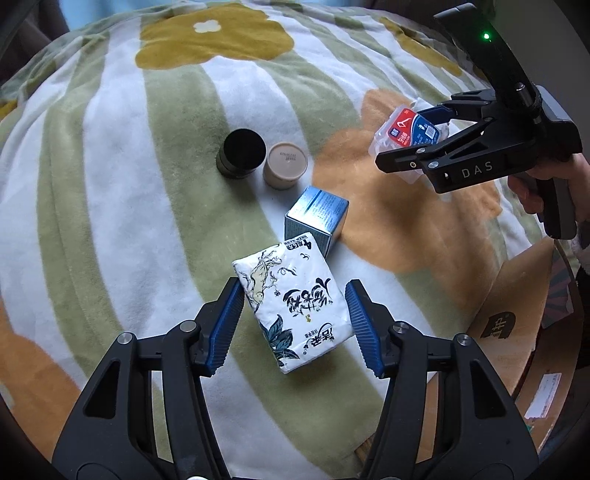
How far away does pixel (x=315, y=103) sit from the point where this was shot? -> roughly 207 mm
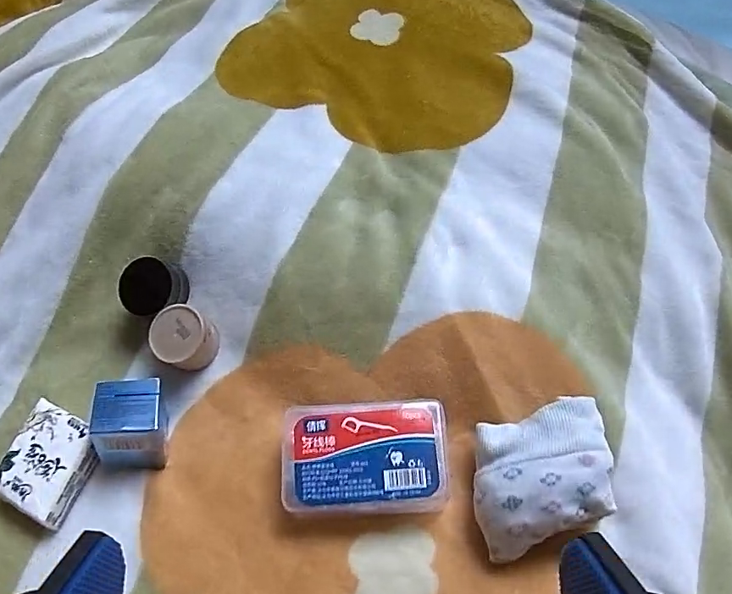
How far away does pixel (x=602, y=331) sit from the point where this was shot? -> roughly 275 mm
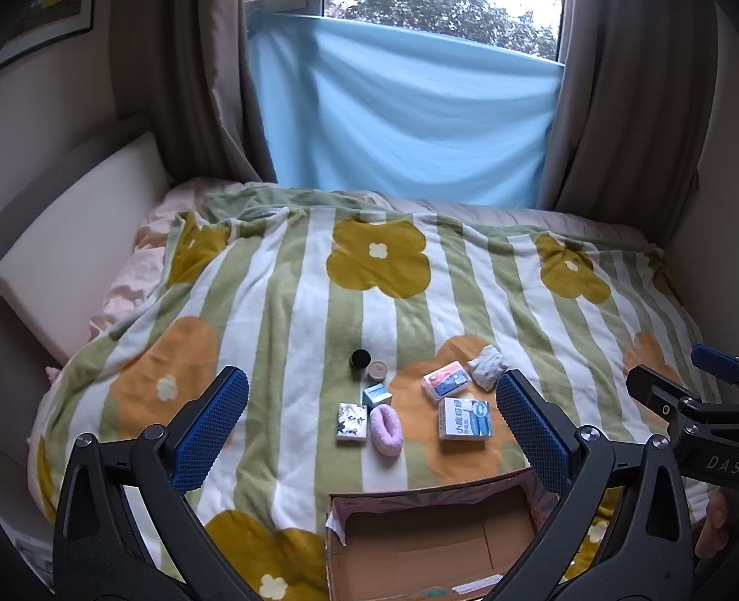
How far away does pixel (x=444, y=365) sit from the point where this was shot? -> roughly 559 mm
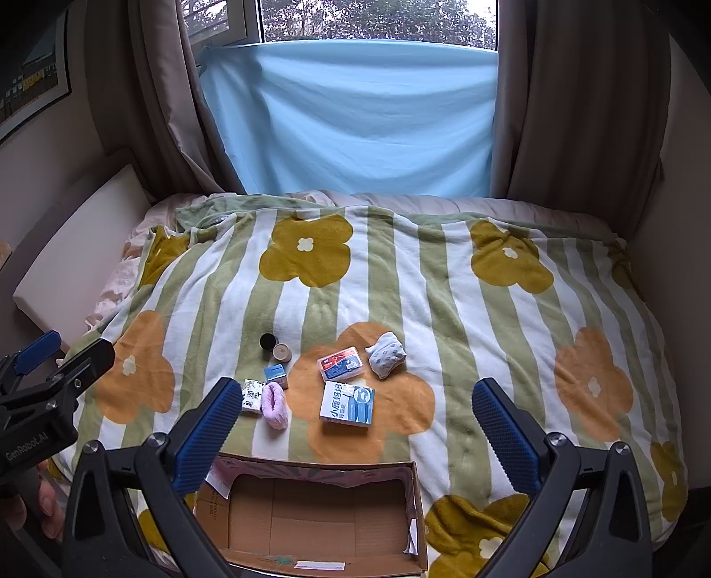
How far away does pixel (x=535, y=239) sit from the point where this was shot? -> roughly 678 mm
